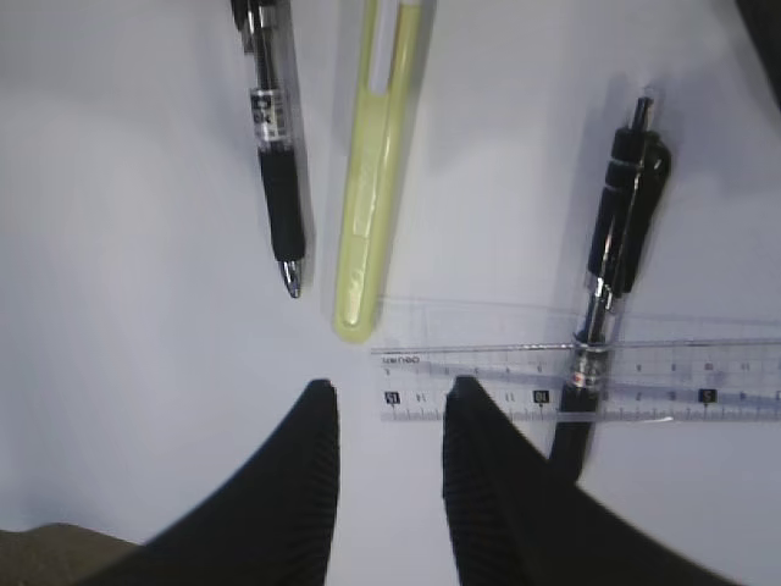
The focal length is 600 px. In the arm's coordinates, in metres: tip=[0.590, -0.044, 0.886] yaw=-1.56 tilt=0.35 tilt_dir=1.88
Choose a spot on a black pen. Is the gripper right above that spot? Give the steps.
Black pen: at (641, 161)
Spot straight below the gripper: (473, 217)
Offset right in the picture: about 0.045 m
Offset up in the picture: about 0.027 m
Picture right, in the arm's axes = (cos(yaw), sin(yaw)) = (cos(-1.56), sin(-1.56)) = (0.011, -1.000)
Picture up, in the arm's axes = (-sin(yaw), cos(yaw)) = (1.000, 0.011)
Move = offset right * picture right + offset up * picture up = 0.045 * (0.011, -1.000) + 0.027 * (1.000, 0.011) = (0.027, -0.045) m
Goal = tip + move = (0.590, -0.044) + (0.027, -0.045) = (0.617, -0.089) m
Distance to move = sqrt(0.027^2 + (-0.045)^2) = 0.052 m
Lined up (within 0.02 m)? 0.052 >= 0.02, so no
